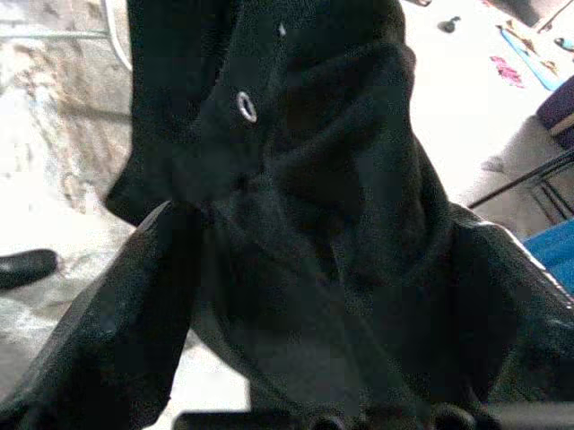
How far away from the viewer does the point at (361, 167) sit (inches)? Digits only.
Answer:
2.7
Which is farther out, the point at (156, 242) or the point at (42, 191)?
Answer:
point at (42, 191)
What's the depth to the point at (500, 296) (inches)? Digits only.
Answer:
2.6
